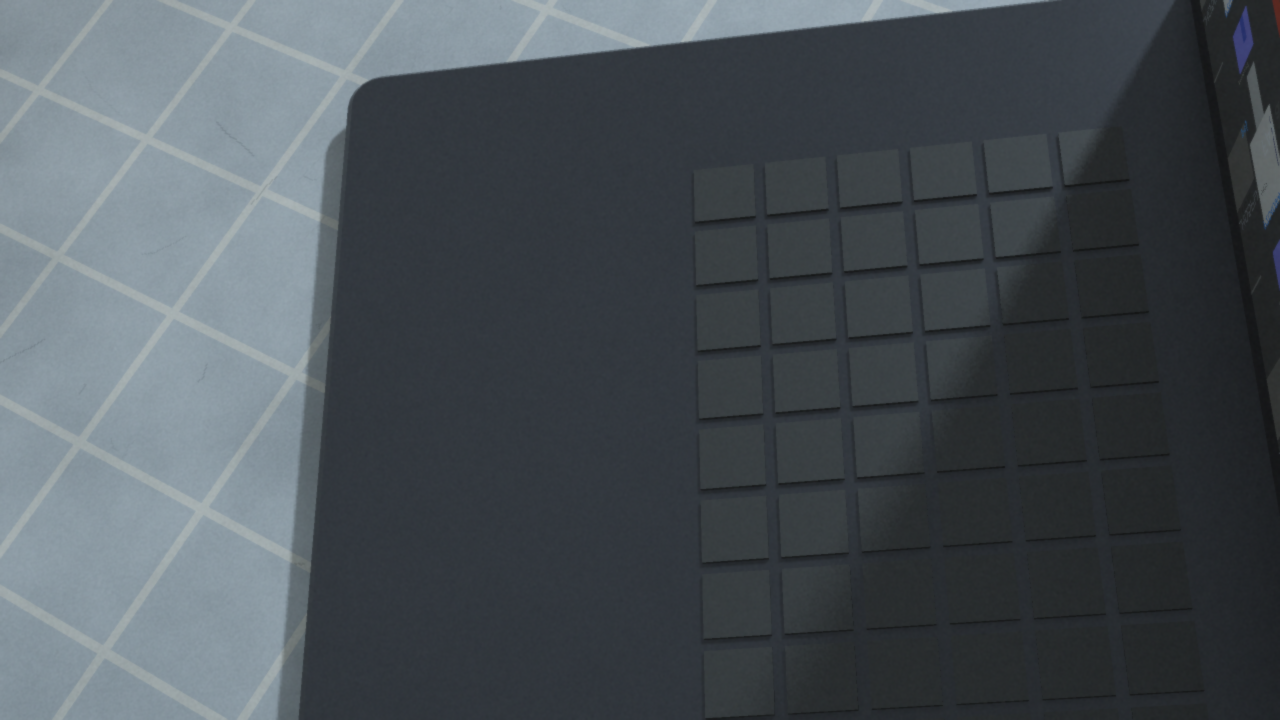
1. I want to know how far the surface at (533, 298) is from the surface at (770, 509). Report lengths in centimeters. Number only.
8.8
2. Next, the distance between the surface at (297, 504) and the surface at (761, 660). Report lengths in centimeters. Number only.
13.4
3. I need to know: is the surface at (761, 660) nearer the camera than the surface at (695, 147) is? Yes or no?
yes
